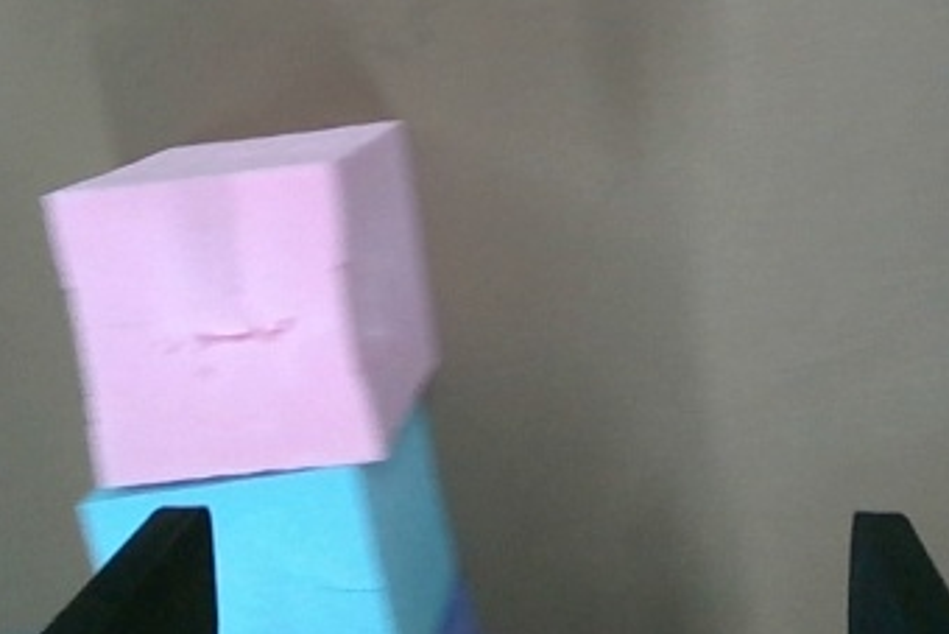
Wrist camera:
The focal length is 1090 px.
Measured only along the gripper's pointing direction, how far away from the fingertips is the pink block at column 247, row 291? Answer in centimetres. I'd say 5.2 centimeters.
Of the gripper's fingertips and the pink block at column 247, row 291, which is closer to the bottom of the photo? The gripper's fingertips are nearer the bottom of the photo than the pink block at column 247, row 291.
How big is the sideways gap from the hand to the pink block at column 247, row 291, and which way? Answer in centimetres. Roughly 6.0 centimeters to the left for the pink block at column 247, row 291.
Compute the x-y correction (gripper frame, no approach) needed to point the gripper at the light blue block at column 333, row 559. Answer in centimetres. To center the light blue block at column 333, row 559 on the tool axis, the gripper moves 4.5 centimeters to the left and 2.5 centimeters down.
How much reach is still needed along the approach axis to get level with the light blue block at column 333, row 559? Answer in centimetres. Around 5.8 centimeters to go.
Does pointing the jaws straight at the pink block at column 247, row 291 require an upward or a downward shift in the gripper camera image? Move the hand up.
